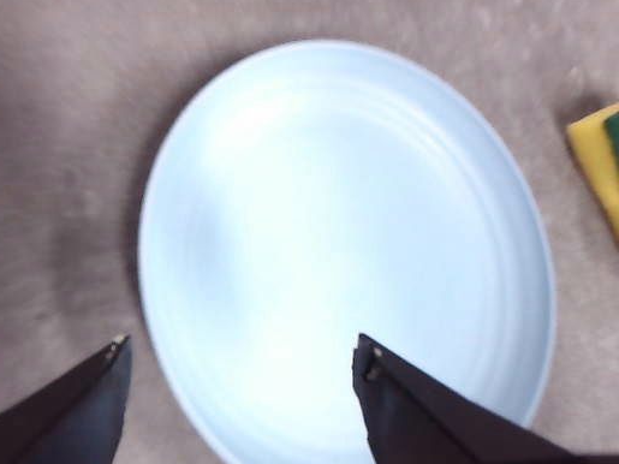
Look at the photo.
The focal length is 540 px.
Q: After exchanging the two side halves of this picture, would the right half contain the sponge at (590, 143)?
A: no
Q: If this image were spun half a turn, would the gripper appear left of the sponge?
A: no
